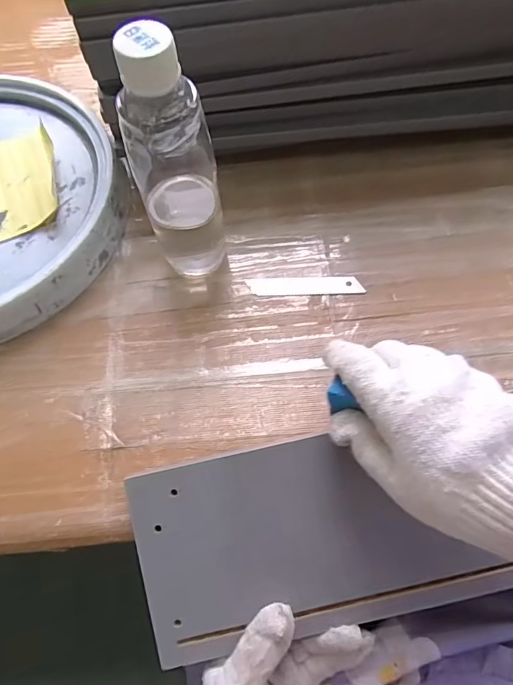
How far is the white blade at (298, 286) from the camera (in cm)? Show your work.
Edges: (247, 287), (362, 285)
True size: about 10.0 cm
Size in pixels = sqrt((362 - 247)^2 + (287 - 285)^2) = 115 px
Focal length: about 440 px
Distance = focal length * true size / size in pixels = 440 * 10.0 / 115 = 38.3 cm
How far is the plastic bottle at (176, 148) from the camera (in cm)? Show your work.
Edges: (137, 20), (200, 276)
True size: about 18.7 cm
Size in pixels = sqrt((200 - 137)^2 + (276 - 20)^2) = 264 px
Distance = focal length * true size / size in pixels = 440 * 18.7 / 264 = 31.2 cm
